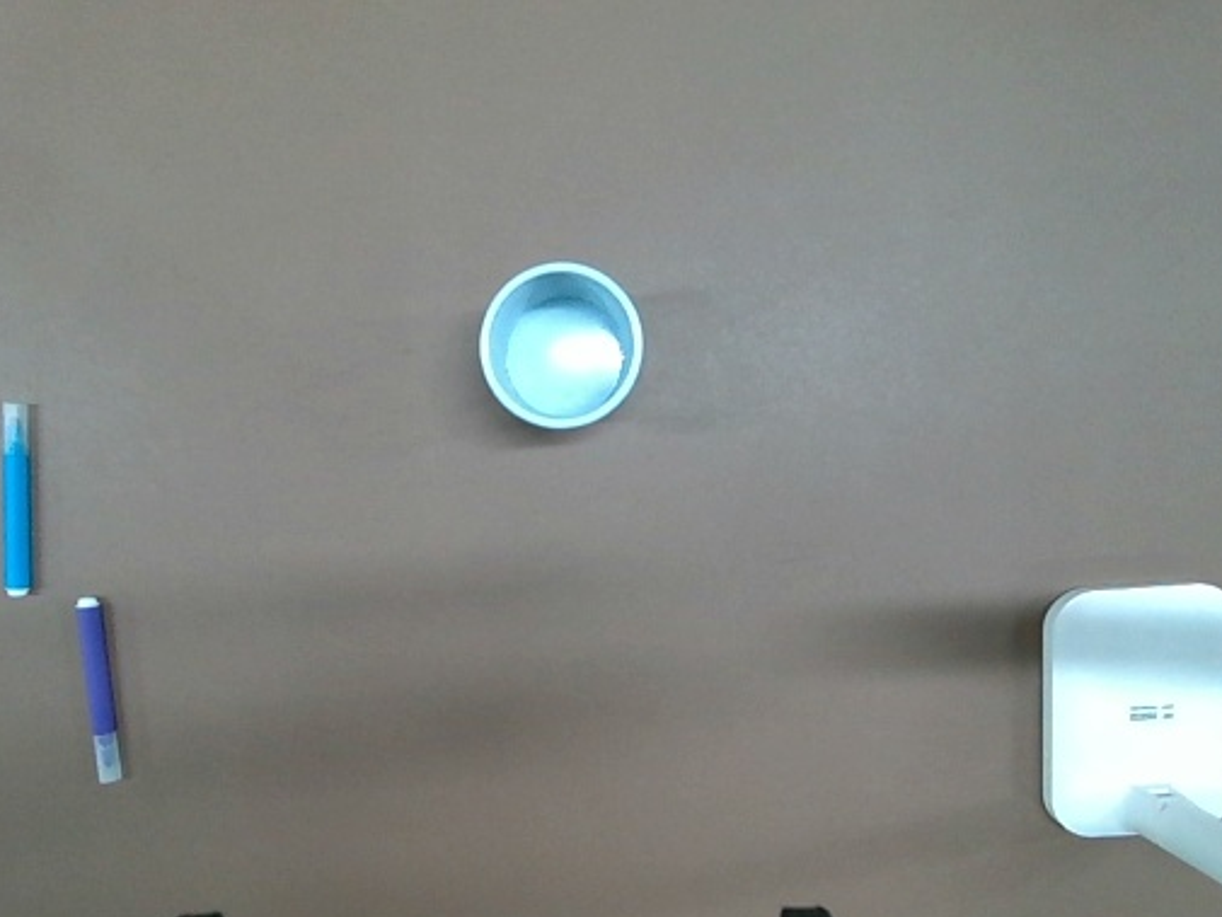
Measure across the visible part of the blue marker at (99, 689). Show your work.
True size ≈ 13.4 cm
Edges: (87, 599), (112, 783)
Apparent size = √((112 - 87)² + (783 - 599)²) = 186 px
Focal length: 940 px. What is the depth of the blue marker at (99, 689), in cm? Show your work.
Depth = focal length · true size / apparent size = 940 · 13.4 / 186 = 67.7 cm
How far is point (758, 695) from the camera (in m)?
0.64
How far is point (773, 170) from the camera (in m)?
0.59
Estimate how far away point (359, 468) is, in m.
0.63
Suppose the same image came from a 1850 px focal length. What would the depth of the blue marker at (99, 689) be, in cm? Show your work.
Depth = focal length · true size / apparent size = 1850 · 13.4 / 186 = 133.3 cm
